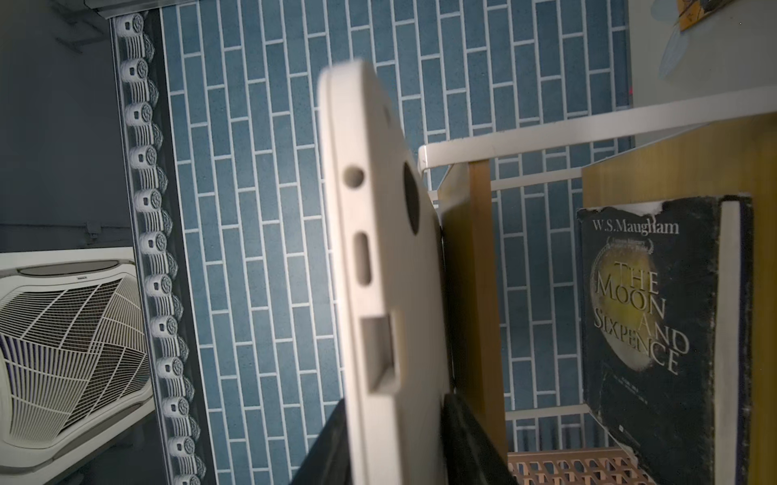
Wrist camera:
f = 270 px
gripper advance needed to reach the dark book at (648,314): 11.7 centimeters.
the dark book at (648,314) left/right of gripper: Right.
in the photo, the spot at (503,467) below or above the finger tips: Below.
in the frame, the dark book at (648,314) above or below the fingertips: Above.
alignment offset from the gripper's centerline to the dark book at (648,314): Right by 20.8 centimeters; down by 5.5 centimeters.
